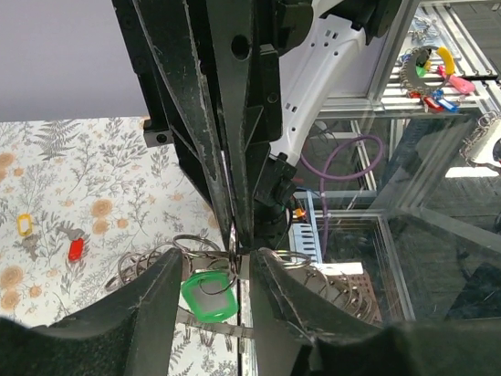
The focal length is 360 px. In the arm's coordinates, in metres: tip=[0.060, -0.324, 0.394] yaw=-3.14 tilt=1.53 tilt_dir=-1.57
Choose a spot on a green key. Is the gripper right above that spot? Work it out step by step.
Green key: pixel (211, 308)
Spot straight below the gripper: (214, 267)
Offset right in the picture ≈ -0.002 m
Offset up in the picture ≈ -0.010 m
Picture right, in the arm's axes = (cos(yaw), sin(yaw)) = (cos(-3.14), sin(-3.14)) = (-1.000, -0.002)
Picture up, in the arm's axes = (-sin(yaw), cos(yaw)) = (0.002, -1.000)
Move = offset right × picture right + offset up × picture up = -0.002 × (-1.000, -0.002) + (-0.010) × (0.002, -1.000) = (0.002, 0.010) m
Target = tip + move = (0.060, -0.324) + (0.002, 0.010) = (0.062, -0.314) m
Distance to move = √(0.002² + 0.010²) = 0.010 m
Lined up (within 0.02 m)? 0.010 < 0.02, so yes
